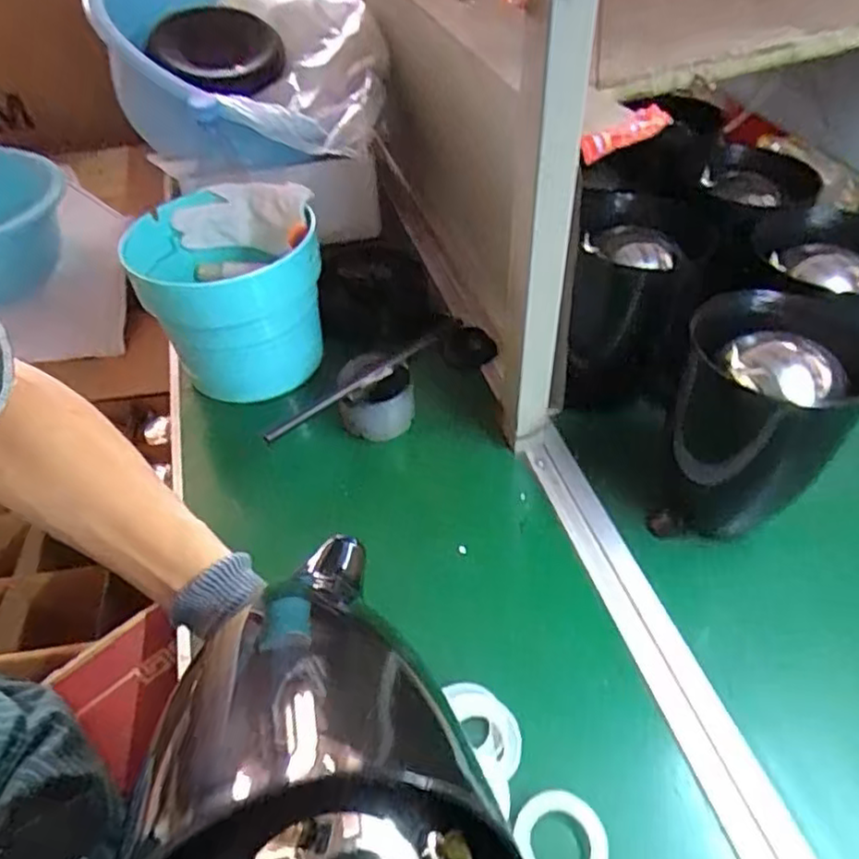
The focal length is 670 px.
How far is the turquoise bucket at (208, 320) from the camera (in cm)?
71.7
